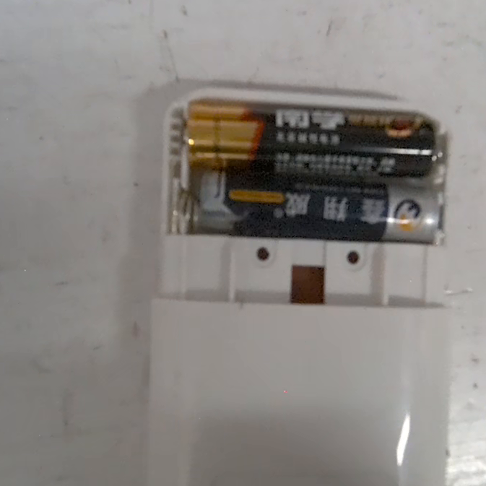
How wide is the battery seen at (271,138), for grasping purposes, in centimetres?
Around 1.1 centimetres
